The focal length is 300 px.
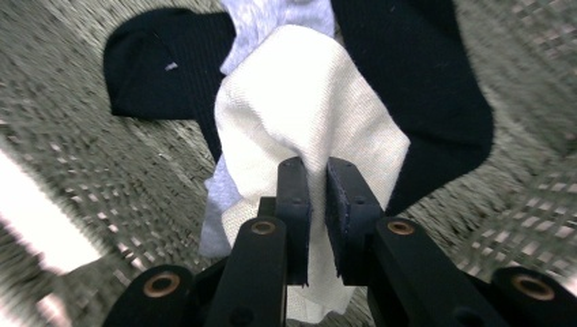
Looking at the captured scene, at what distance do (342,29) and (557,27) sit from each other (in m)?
0.12

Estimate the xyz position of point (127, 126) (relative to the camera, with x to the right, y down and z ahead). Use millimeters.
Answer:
(-113, -26, 208)

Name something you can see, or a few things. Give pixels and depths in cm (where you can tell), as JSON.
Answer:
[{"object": "cream cloth", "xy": [306, 116]}, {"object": "grey cloth", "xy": [272, 14], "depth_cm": 17.4}]

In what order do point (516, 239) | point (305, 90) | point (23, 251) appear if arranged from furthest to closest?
point (516, 239), point (23, 251), point (305, 90)

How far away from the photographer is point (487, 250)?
0.559 feet

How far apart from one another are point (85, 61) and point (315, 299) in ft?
0.72

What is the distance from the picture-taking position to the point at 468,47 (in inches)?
7.43

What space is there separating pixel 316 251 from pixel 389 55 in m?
0.14

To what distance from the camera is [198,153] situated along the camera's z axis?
205mm

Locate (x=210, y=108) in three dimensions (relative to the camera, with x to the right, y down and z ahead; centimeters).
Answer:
(-5.0, -3.6, 19.2)

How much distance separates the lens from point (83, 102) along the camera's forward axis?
8.27 inches

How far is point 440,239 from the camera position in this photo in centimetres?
19.4

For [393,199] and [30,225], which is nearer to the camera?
[30,225]

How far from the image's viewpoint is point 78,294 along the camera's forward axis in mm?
110

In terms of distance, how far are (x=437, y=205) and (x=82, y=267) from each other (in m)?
0.20

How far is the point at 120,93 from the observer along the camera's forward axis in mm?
192

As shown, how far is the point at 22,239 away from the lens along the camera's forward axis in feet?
0.36
